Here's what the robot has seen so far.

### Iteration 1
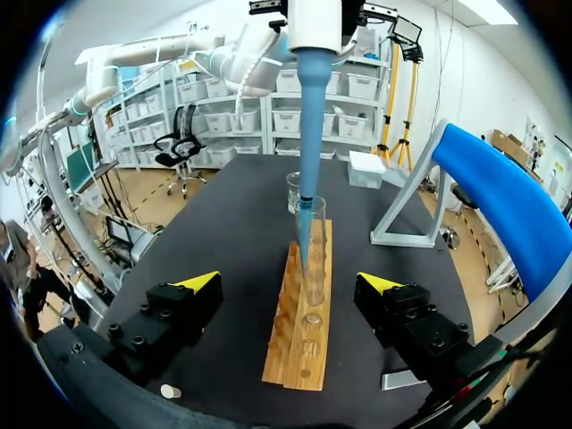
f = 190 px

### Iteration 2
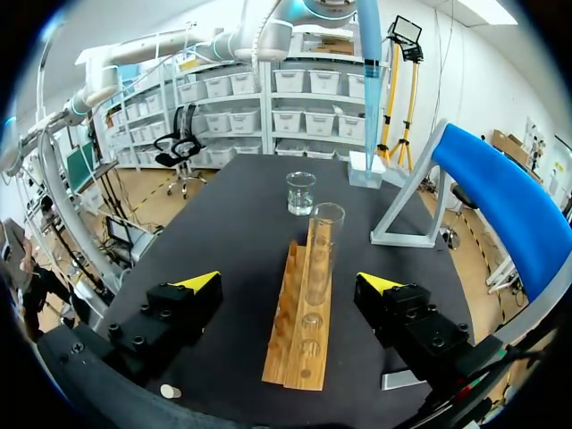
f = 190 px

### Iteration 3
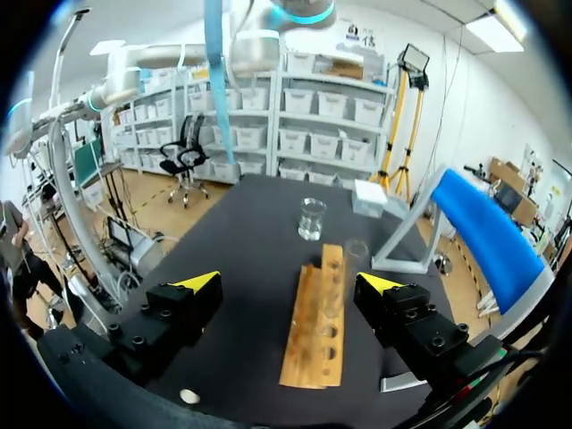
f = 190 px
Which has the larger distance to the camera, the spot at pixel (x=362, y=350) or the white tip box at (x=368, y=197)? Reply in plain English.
It would be the white tip box at (x=368, y=197).
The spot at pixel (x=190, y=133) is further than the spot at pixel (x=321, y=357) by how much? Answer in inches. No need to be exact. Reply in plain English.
Around 63 inches deeper.
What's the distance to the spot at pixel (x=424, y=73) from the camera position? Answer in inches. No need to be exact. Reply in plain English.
Approximately 43 inches.
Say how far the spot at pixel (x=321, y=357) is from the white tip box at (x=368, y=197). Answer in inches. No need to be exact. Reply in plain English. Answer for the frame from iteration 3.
My estimate is 20 inches.
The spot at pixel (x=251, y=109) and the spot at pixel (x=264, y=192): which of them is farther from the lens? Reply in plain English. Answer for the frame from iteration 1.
Farther: the spot at pixel (x=251, y=109)
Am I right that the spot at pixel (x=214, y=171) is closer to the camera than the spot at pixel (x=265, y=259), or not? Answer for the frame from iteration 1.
No
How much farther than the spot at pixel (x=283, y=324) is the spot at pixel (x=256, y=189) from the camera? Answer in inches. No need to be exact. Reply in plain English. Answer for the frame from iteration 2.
The spot at pixel (x=256, y=189) is farther by 12 inches.
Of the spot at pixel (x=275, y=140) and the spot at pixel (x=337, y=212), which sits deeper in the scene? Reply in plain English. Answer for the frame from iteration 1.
The spot at pixel (x=275, y=140), by depth.
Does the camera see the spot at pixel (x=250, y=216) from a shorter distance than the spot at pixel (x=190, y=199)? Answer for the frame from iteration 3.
Yes
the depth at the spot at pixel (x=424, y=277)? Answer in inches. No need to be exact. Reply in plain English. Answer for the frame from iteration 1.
About 11 inches from the camera.
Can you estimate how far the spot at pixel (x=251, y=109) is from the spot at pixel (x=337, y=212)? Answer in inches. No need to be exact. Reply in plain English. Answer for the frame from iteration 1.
It's about 73 inches.
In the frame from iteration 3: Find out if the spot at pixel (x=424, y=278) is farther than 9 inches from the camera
Yes
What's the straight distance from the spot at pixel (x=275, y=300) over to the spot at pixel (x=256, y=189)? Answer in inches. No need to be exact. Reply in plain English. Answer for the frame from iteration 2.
13 inches or so.
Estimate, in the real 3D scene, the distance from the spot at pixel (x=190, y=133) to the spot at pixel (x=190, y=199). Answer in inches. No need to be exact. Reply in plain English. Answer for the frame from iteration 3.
roughly 30 inches
